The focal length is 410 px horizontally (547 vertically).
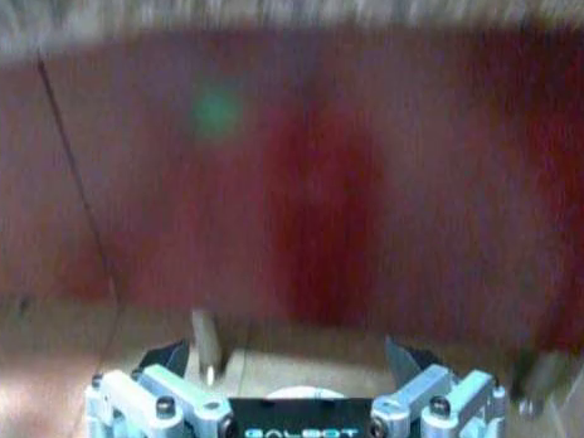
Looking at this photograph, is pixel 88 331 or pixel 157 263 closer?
pixel 157 263

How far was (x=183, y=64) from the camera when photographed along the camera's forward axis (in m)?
0.451

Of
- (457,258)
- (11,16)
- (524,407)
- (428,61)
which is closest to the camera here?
(11,16)

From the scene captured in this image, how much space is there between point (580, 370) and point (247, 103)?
0.640 m

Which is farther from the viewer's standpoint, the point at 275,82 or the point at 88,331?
the point at 88,331

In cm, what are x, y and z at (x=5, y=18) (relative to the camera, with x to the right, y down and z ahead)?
(-24.3, -12.8, 32.9)

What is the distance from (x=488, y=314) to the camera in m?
0.593

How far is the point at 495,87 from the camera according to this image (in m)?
0.435

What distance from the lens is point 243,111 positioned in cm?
47.3

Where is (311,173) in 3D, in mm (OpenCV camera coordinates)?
(23, -42, 506)

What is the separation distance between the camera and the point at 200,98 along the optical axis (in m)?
0.469

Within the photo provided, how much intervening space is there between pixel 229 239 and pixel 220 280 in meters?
0.066

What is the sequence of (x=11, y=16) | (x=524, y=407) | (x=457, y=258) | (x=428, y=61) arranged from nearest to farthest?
(x=11, y=16) < (x=428, y=61) < (x=457, y=258) < (x=524, y=407)

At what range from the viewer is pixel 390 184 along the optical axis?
0.503 meters

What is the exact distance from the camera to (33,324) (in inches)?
34.19

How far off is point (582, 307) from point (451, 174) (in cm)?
25.4

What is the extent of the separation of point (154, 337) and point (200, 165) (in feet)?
1.478

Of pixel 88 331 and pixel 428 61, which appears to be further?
pixel 88 331

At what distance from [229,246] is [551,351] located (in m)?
0.486

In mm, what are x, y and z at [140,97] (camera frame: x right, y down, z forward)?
(-181, -108, 476)

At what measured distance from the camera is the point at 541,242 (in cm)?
52.4

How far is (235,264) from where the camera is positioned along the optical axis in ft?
1.946

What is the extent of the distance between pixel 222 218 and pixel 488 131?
332 millimetres
